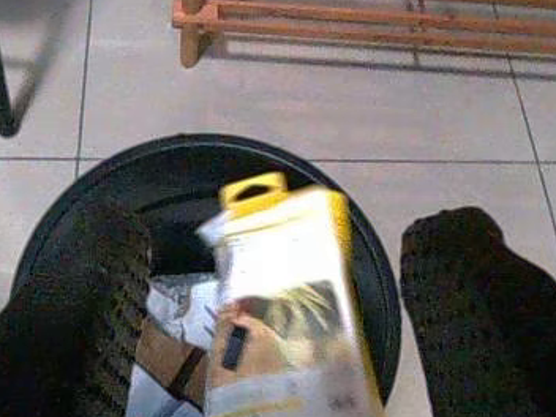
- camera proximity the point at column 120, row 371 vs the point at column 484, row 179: the point at column 120, row 371
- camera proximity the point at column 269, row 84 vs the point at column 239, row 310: the point at column 239, row 310
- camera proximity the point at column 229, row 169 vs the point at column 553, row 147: the point at column 229, row 169
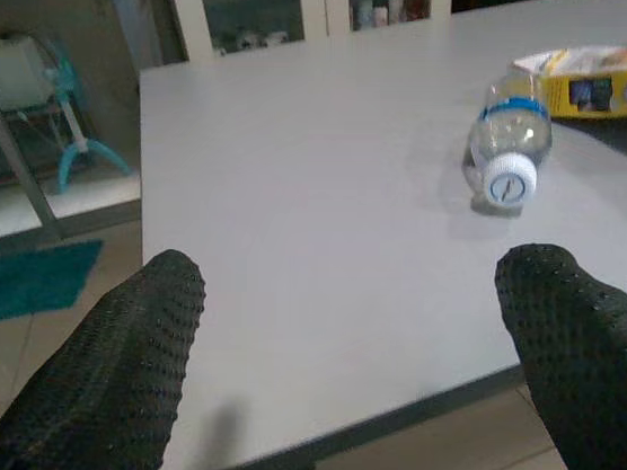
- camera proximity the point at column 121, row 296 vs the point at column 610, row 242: the point at column 121, row 296
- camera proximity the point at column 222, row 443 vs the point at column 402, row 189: the point at column 222, row 443
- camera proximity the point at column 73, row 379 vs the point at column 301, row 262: the point at column 73, row 379
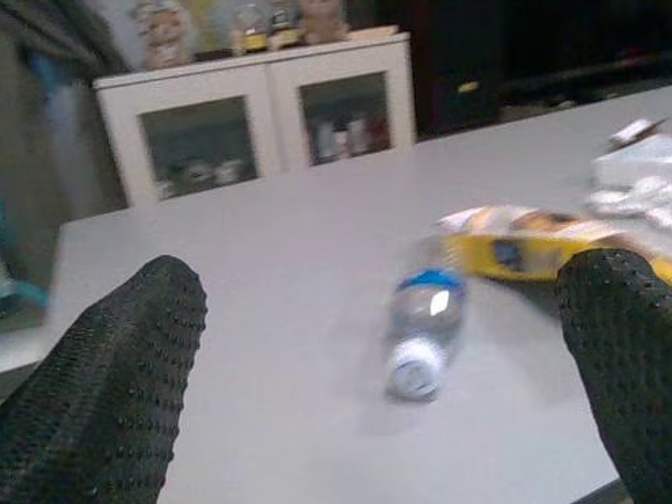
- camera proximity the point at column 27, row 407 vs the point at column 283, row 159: the point at column 27, row 407
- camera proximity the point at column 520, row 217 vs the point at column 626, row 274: the point at column 626, row 274
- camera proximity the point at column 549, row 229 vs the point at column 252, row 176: the point at column 549, row 229
